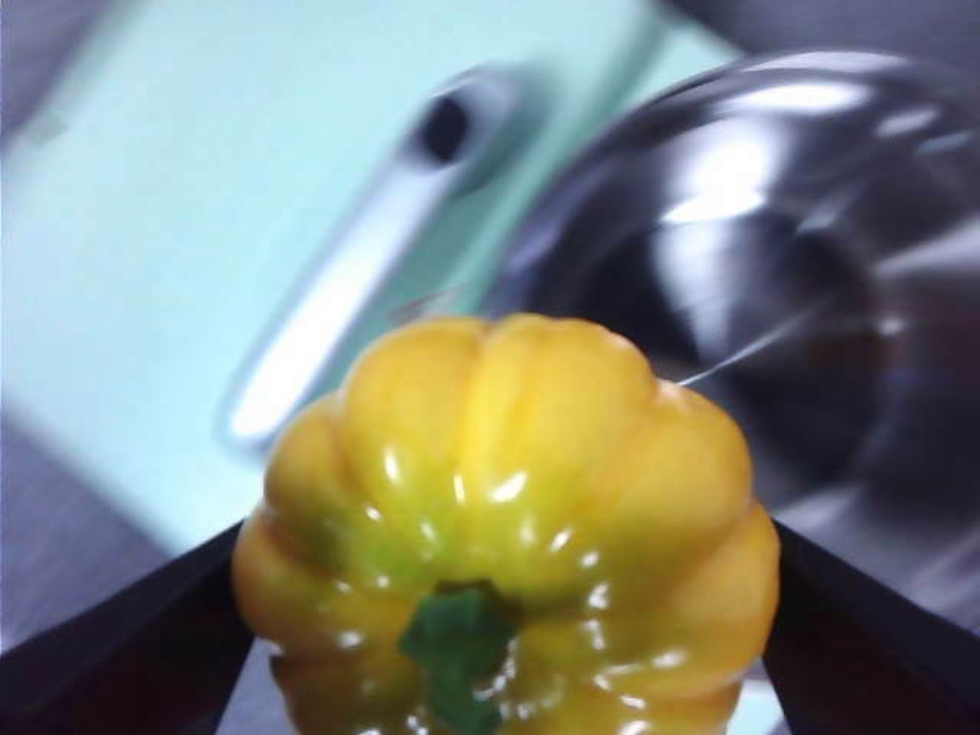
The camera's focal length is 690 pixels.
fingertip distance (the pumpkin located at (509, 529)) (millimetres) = 45
